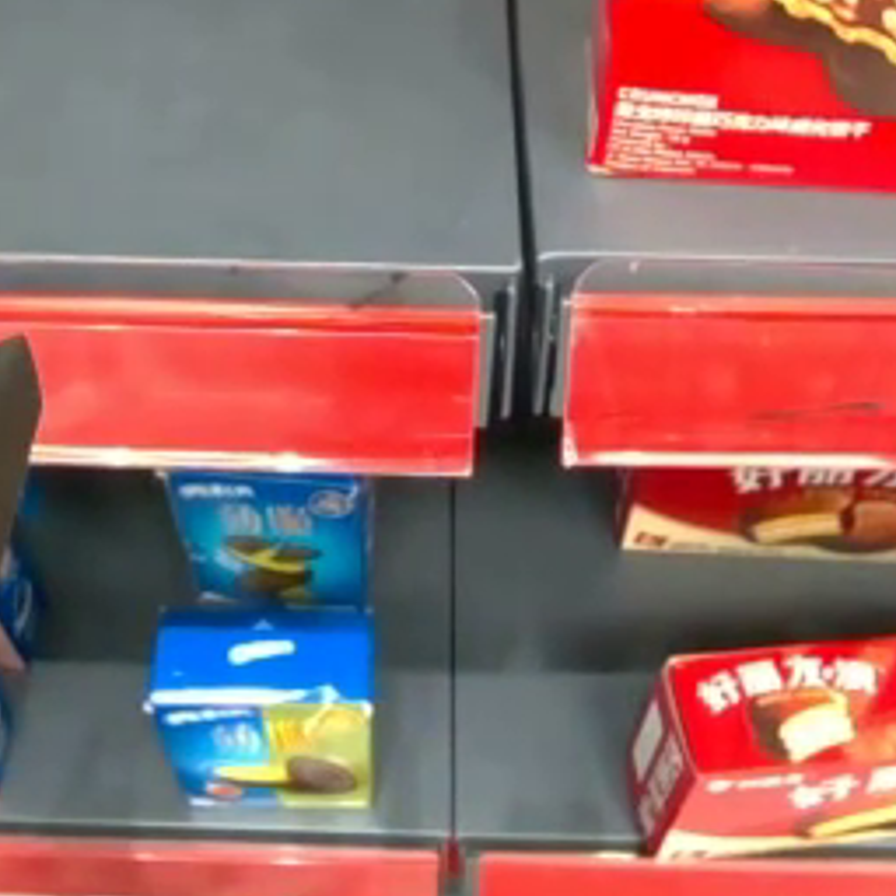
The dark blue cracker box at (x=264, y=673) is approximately 9.5 cm in width.
